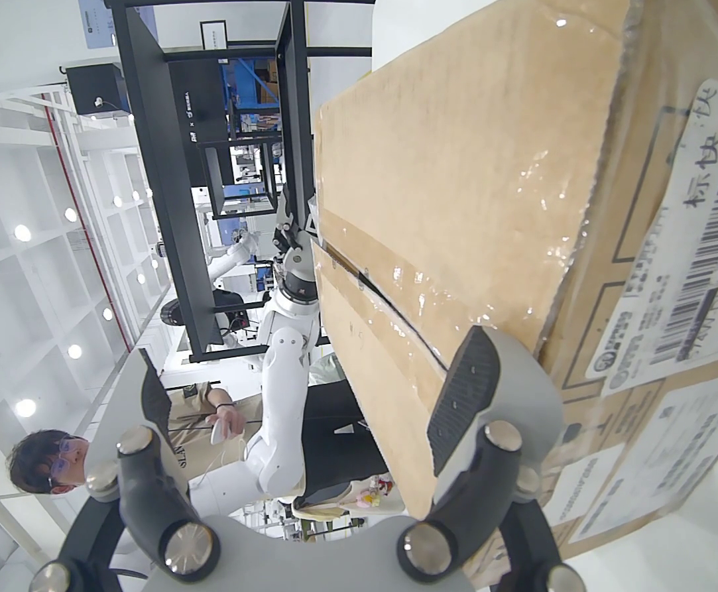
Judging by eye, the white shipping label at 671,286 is 0.10 metres from the camera.
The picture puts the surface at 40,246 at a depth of 3.72 metres.
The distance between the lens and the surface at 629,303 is 0.09 metres.
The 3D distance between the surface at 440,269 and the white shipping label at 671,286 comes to 0.07 metres.
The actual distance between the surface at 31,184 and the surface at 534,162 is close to 5.91 metres.
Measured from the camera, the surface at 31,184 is 3.73 metres away.
